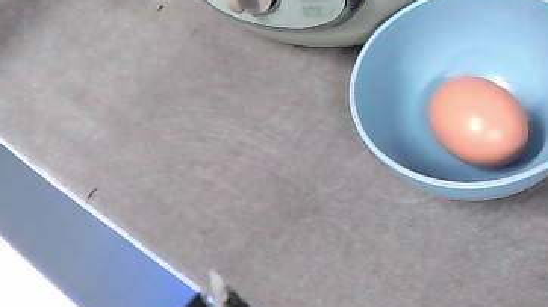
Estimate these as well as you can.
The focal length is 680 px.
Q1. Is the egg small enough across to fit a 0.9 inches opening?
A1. no

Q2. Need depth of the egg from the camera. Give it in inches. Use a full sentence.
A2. The egg is at a depth of 13.9 inches.

